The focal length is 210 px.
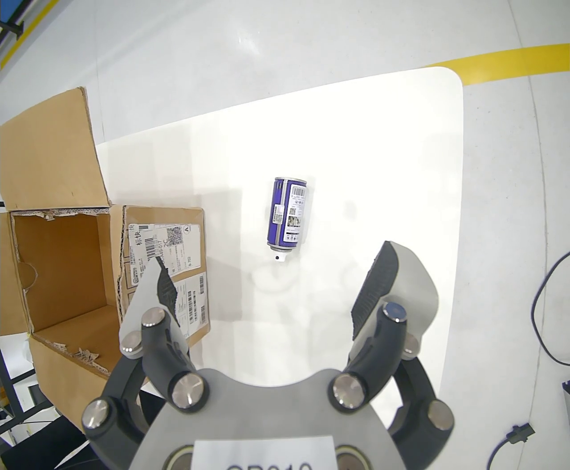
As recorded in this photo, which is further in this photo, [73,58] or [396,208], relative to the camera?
[73,58]

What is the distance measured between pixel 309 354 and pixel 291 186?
0.865 feet

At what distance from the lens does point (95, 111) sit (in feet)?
4.25

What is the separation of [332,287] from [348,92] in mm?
277

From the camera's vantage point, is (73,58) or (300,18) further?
(73,58)

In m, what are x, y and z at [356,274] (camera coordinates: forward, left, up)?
(0.305, -0.109, -0.058)

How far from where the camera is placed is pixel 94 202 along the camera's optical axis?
0.24 meters

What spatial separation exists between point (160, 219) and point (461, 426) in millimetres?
1275

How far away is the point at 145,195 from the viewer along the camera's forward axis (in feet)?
1.38

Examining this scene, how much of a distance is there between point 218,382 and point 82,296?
1.892 feet

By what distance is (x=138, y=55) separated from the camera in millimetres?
1154

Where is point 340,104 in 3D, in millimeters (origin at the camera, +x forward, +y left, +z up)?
(286, -84, 179)

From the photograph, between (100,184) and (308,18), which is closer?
(100,184)

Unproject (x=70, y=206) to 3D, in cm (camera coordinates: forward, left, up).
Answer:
(25.4, 26.1, 3.5)

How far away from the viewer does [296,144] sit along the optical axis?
312 mm

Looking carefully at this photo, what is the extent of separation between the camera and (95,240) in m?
0.48

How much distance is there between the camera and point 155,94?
3.716 ft

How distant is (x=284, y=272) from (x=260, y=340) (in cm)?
13.1

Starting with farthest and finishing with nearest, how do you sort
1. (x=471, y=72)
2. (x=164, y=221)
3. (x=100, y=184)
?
(x=471, y=72), (x=164, y=221), (x=100, y=184)

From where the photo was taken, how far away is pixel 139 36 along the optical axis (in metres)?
1.14

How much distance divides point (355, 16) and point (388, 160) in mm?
945

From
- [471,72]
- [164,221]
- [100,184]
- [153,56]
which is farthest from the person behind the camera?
[153,56]

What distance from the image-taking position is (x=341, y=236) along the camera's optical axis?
12.05 inches
